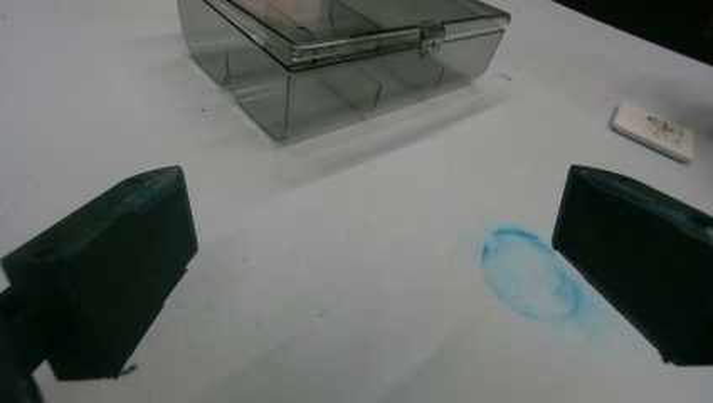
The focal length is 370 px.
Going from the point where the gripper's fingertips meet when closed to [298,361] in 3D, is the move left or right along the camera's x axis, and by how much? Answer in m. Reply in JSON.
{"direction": "left", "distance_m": 0.024}

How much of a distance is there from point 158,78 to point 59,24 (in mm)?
88

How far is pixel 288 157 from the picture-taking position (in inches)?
7.42

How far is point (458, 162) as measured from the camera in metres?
0.215

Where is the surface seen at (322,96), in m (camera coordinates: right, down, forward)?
(-0.018, -0.054, 0.188)

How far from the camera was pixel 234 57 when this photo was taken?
0.195m

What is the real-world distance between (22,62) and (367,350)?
0.778ft

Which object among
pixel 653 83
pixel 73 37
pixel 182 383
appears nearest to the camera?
pixel 182 383

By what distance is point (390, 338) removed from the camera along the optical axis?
13.2 cm

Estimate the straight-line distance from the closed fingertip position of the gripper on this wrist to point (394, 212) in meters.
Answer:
0.070

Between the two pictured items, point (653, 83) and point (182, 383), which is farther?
point (653, 83)

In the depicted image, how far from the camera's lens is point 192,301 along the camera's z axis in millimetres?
127

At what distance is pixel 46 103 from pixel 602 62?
1.601 feet

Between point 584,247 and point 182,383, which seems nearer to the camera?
point 584,247

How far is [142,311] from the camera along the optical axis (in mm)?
67

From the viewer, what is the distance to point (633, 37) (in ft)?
1.656

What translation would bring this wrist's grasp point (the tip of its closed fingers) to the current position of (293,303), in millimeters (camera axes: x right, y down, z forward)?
(-28, 42, 26)

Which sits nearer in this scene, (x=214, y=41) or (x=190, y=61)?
(x=214, y=41)

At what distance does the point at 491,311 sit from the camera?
0.148 meters

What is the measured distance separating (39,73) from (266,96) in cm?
12.7

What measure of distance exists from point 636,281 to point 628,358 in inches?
4.28

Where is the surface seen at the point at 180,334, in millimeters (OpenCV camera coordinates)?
(-57, 44, 119)

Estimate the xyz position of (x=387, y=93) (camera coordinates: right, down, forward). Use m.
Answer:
(0.019, -0.066, 0.223)

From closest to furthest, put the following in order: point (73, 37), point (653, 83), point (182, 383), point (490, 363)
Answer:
point (182, 383) < point (490, 363) < point (73, 37) < point (653, 83)

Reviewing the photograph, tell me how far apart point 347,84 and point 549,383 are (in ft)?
0.530

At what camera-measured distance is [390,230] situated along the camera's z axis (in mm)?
167

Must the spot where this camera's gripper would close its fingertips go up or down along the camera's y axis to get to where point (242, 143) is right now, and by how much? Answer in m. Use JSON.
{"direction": "up", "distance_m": 0.026}
